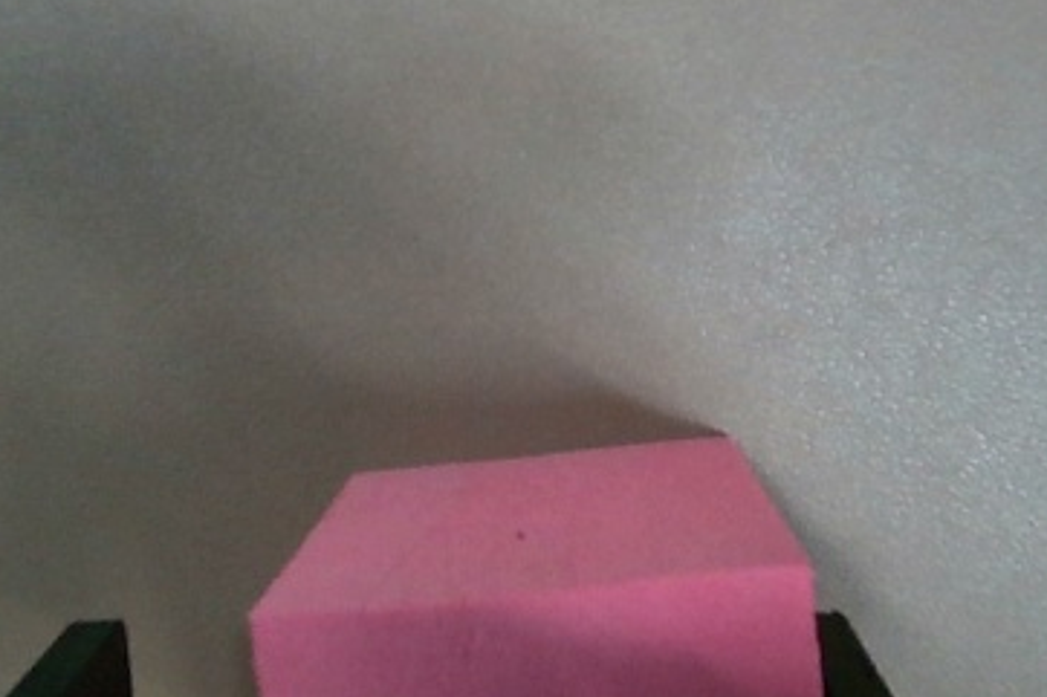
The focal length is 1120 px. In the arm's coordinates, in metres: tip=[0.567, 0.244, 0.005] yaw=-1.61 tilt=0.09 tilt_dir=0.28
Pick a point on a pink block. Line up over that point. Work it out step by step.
Pink block: pixel (539, 669)
Going straight down, the gripper lands at: (462, 632)
Gap right in the image ≈ 0.012 m
Gap up in the image ≈ 0.015 m, ignoring height (the point only appears below the landing spot because of the viewpoint)
Image right, in the arm's axes = (cos(yaw), sin(yaw)) = (cos(-1.61), sin(-1.61)) = (-0.039, -0.999)
Image up, in the arm's axes = (-sin(yaw), cos(yaw)) = (0.999, -0.039)
Move = gap right × image right + gap up × image up = 0.012 × (-0.039, -0.999) + 0.015 × (0.999, -0.039) = (0.015, -0.013) m
New position = tip + move = (0.567, 0.244) + (0.015, -0.013) = (0.582, 0.231) m
Distance to move = √(0.015² + (-0.013)²) = 0.01985 m
Lined up before the move (within 0.02 m)? 0.01985 < 0.02, so yes
